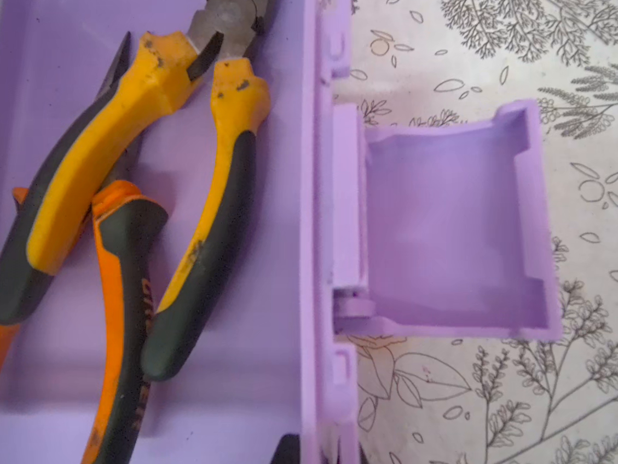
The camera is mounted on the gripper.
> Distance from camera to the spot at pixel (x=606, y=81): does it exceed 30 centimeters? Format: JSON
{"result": false}
